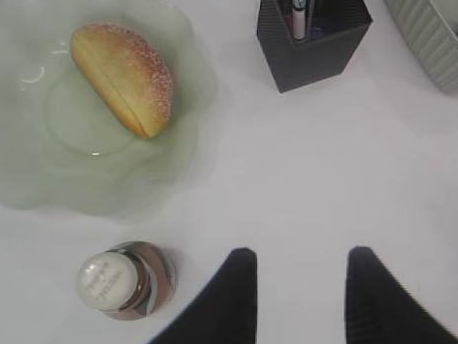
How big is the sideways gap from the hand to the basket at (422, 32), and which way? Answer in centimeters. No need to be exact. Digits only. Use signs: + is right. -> 12
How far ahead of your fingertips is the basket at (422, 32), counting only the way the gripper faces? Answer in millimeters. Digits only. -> 385
